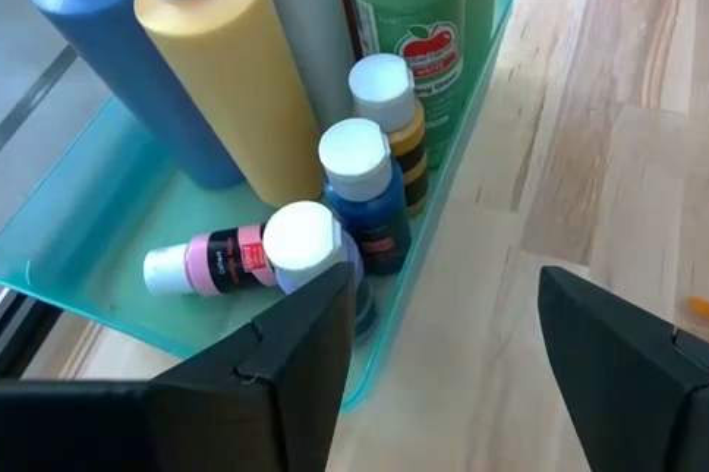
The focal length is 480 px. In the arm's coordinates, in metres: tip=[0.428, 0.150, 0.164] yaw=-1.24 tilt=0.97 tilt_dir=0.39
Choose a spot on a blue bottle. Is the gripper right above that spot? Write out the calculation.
Blue bottle: pixel (365, 195)
Going straight down, the gripper lands at: (454, 424)
Error right in the picture ≈ -0.030 m
Error up in the picture ≈ 0.066 m
Picture right, in the arm's axes = (cos(yaw), sin(yaw)) = (cos(-1.24), sin(-1.24)) = (0.325, -0.946)
Picture up, in the arm's axes = (-sin(yaw), cos(yaw)) = (0.946, 0.325)
Move = error right × picture right + error up × picture up = -0.030 × (0.325, -0.946) + 0.066 × (0.946, 0.325) = (0.053, 0.050) m
New position = tip + move = (0.428, 0.150) + (0.053, 0.050) = (0.481, 0.200) m
Length of the move = √(0.053² + 0.050²) = 0.073 m
Lined up (within 0.02 m)? 0.073 ≥ 0.02, so no
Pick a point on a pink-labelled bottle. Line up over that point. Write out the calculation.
Pink-labelled bottle: pixel (218, 264)
Going straight down, the gripper lands at: (454, 424)
Error right in the picture ≈ -0.112 m
Error up in the picture ≈ 0.066 m
Picture right, in the arm's axes = (cos(yaw), sin(yaw)) = (cos(-1.24), sin(-1.24)) = (0.325, -0.946)
Picture up, in the arm's axes = (-sin(yaw), cos(yaw)) = (0.946, 0.325)
Move = error right × picture right + error up × picture up = -0.112 × (0.325, -0.946) + 0.066 × (0.946, 0.325) = (0.026, 0.127) m
New position = tip + move = (0.428, 0.150) + (0.026, 0.127) = (0.454, 0.277) m
Length of the move = √(0.026² + 0.127²) = 0.130 m
Lined up before the move (within 0.02 m)? 0.130 ≥ 0.02, so no
